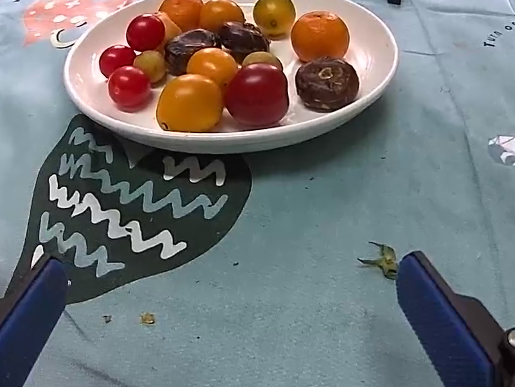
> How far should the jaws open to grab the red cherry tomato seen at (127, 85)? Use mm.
Approx. 30 mm.
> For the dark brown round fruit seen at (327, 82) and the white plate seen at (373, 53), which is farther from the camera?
The white plate.
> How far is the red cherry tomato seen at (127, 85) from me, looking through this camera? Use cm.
Approx. 25.8 cm.
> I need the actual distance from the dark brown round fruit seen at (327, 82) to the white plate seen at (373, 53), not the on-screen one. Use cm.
Approx. 7.3 cm.
